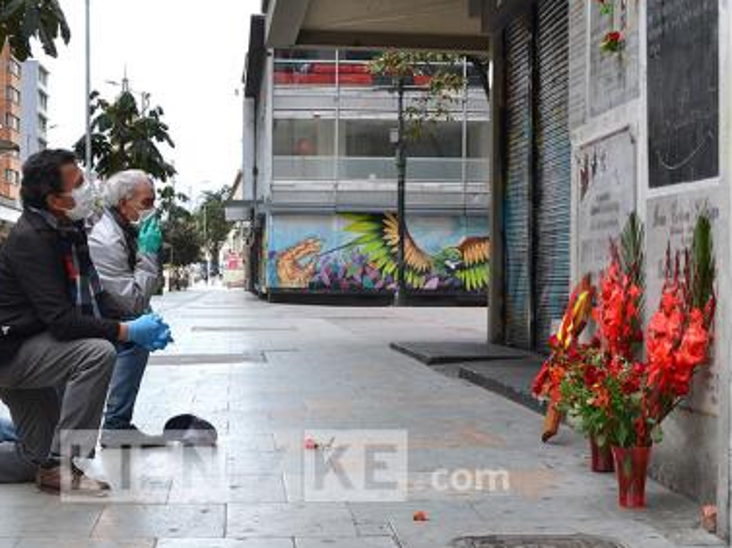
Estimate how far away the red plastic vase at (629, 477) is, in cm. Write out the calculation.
Endpoints: (631, 447), (634, 509)
True span ≈ 28.8 cm
Span in pixels = √((634 - 631)² + (509 - 447)²) = 62 px
Focal length ≈ 1150 px
Depth = focal length × true span / span in pixels = 1150 × 28.8 / 62 = 534.2 cm
